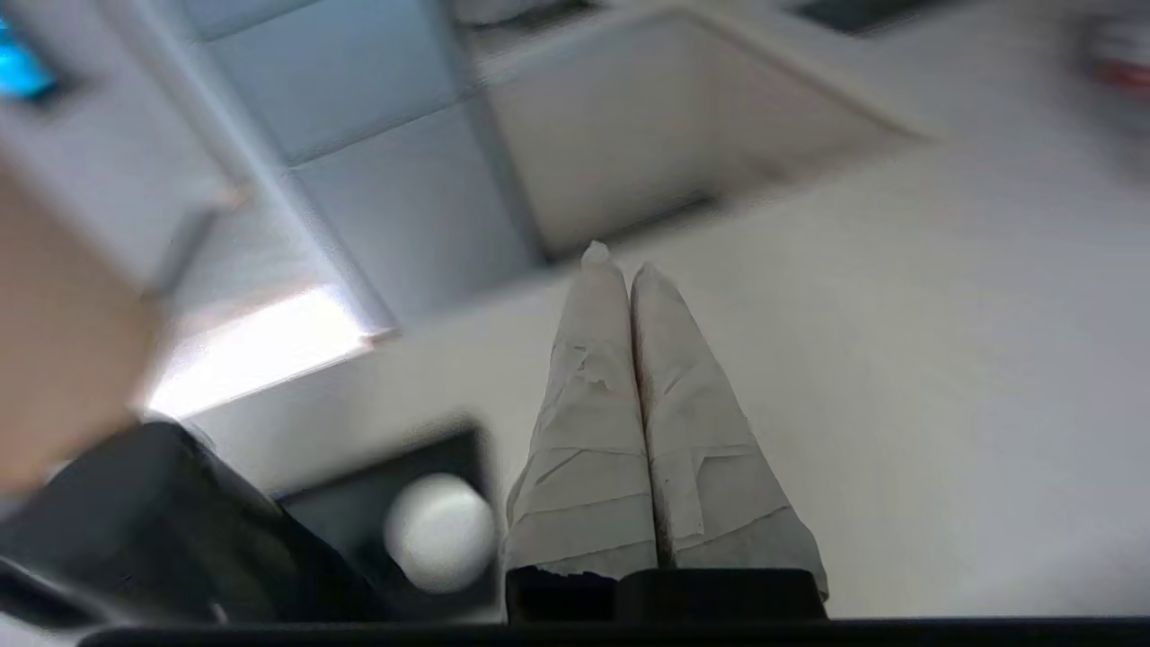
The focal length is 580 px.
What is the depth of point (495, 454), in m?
0.635
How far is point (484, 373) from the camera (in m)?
0.728
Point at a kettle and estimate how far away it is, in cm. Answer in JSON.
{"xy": [163, 530], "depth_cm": 41.8}
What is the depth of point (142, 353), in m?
2.664
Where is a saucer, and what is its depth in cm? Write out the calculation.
Position in the image: (440, 533)
Endpoints: (403, 570), (479, 495)
Apparent span = √((479 − 403)² + (570 − 495)²) = 107 px
Real span ≈ 9.8 cm
Depth = focal length × real span / apparent span = 580 × 9.8 / 107 = 53.1 cm
